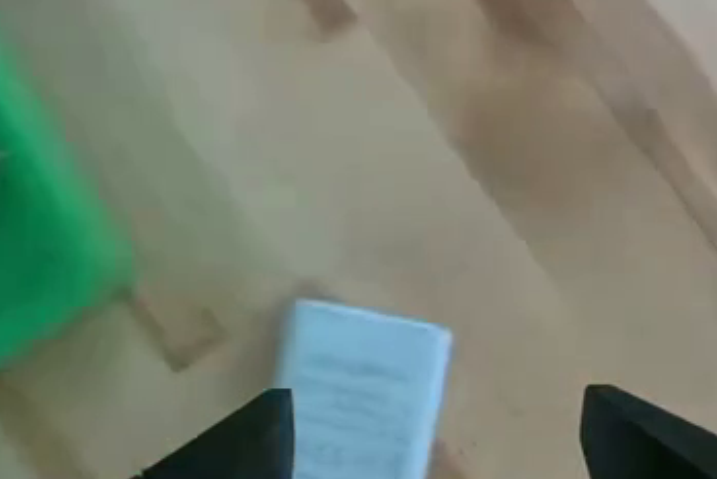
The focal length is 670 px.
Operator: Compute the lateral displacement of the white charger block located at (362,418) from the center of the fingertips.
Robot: left 1.6 centimeters
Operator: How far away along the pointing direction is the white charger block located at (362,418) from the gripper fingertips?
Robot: 2.9 centimeters
